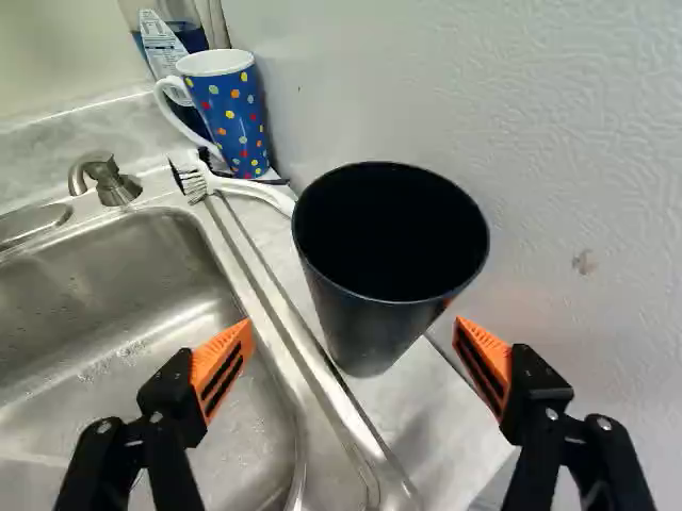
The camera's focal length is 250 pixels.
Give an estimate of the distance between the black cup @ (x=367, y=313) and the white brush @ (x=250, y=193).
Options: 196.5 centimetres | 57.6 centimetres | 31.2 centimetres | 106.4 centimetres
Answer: 31.2 centimetres
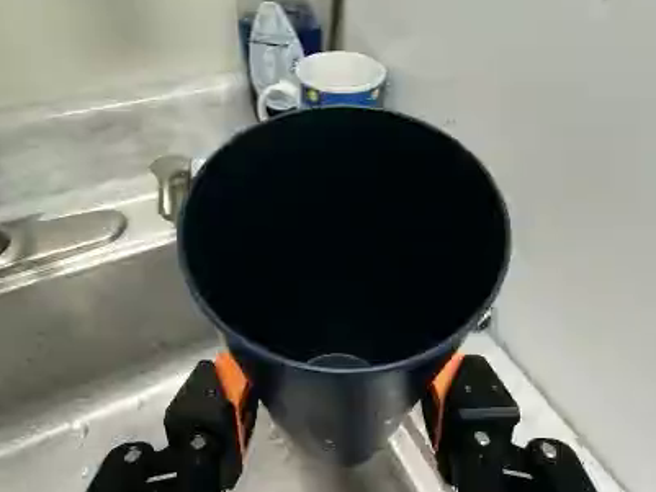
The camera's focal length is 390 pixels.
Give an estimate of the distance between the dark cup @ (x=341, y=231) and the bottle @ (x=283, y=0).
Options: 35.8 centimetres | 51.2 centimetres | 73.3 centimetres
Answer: 35.8 centimetres
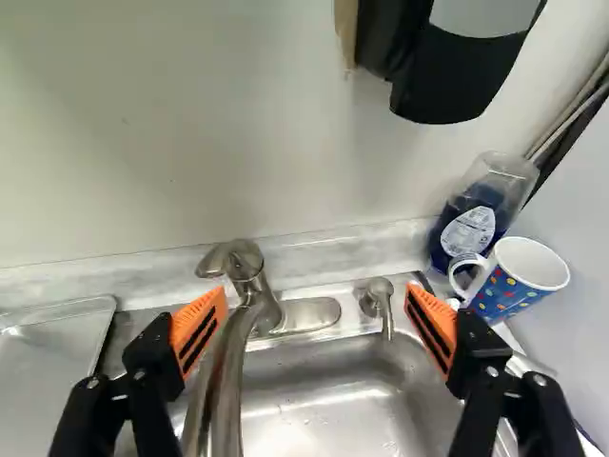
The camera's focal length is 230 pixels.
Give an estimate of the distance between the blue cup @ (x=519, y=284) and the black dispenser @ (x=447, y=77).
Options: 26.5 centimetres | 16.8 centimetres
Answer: 26.5 centimetres
